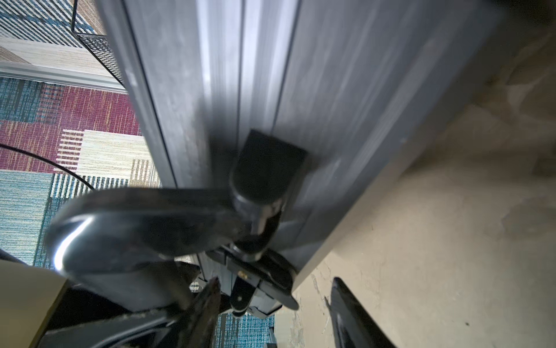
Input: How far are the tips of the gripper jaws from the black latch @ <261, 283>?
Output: about 0.9 centimeters
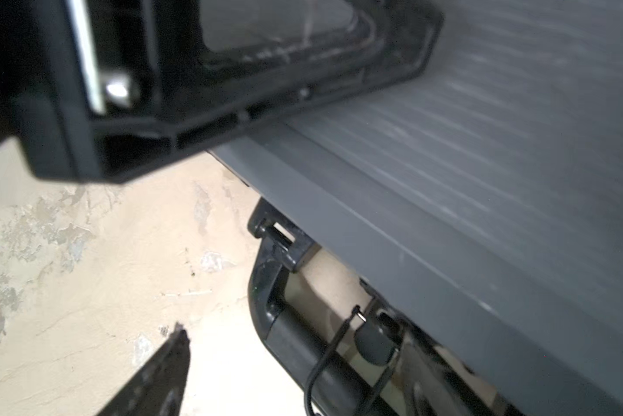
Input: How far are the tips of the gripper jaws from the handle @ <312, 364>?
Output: about 5.1 centimeters
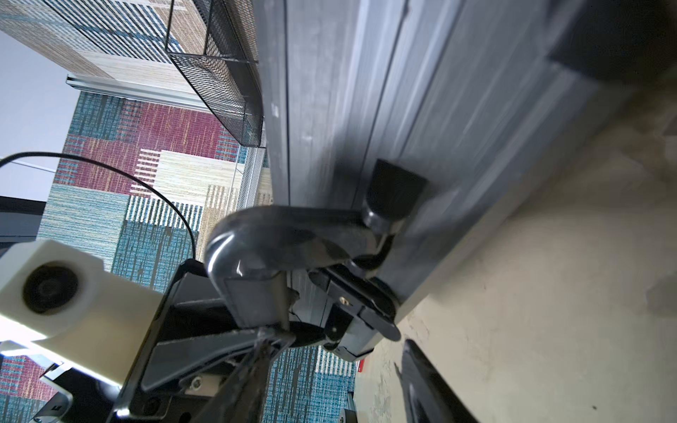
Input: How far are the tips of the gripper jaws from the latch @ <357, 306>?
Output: about 3.1 centimeters
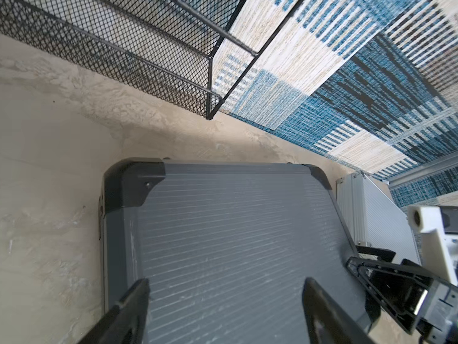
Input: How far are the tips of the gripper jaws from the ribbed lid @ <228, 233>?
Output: about 9.2 centimeters
